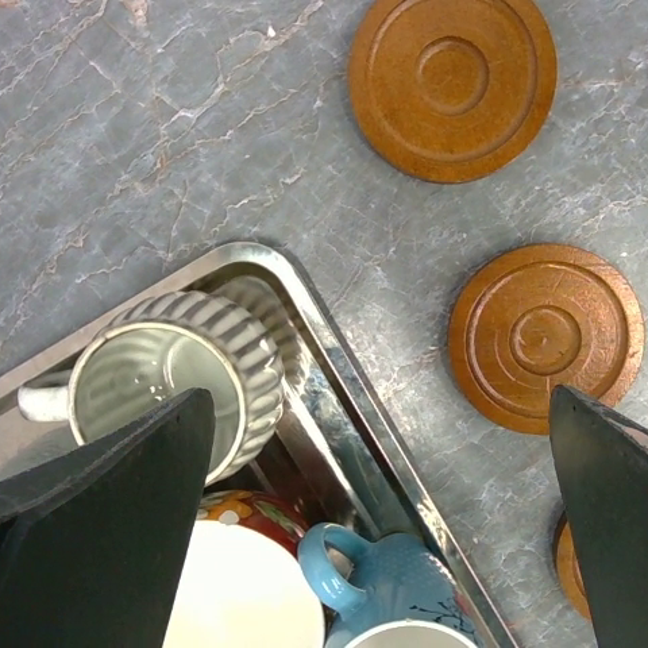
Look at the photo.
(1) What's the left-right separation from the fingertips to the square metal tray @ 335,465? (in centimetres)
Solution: 3 to the left
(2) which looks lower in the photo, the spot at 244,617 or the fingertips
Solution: The spot at 244,617
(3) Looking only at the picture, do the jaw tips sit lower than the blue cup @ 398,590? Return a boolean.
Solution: False
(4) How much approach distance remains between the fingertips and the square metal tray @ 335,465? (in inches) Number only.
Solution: 3
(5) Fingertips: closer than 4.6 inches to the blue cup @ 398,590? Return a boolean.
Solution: False
